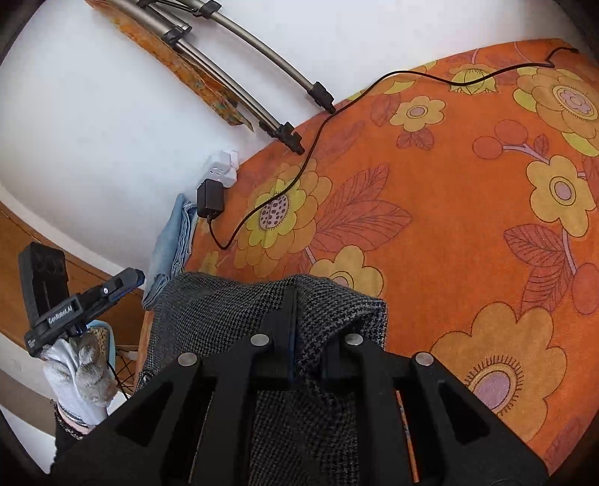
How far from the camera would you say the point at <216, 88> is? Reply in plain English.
The point at <216, 88> has a depth from the camera of 278 mm.
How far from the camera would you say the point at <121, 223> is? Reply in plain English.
The point at <121, 223> has a depth from the camera of 775 mm.
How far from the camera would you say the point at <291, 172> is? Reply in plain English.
The point at <291, 172> has a depth from the camera of 307 mm.
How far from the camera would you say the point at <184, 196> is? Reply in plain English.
The point at <184, 196> has a depth from the camera of 544 mm.
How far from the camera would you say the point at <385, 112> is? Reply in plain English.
The point at <385, 112> has a depth from the camera of 234 mm.
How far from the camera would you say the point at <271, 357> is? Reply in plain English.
The point at <271, 357> has a depth from the camera of 71 mm.
